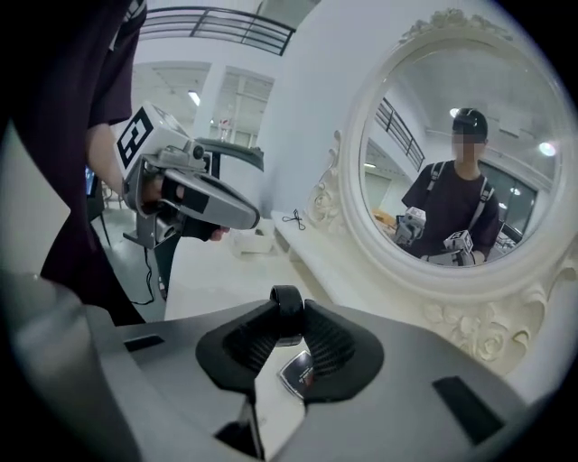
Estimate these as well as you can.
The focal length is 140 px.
By my estimate, the short black tube @ x=287, y=310 is 10.2 centimetres from the camera.
By my estimate, the spot at pixel x=311, y=208 is 49.1 centimetres from the camera.
By my estimate, the spot at pixel x=221, y=204 is 12.3 centimetres from the camera.
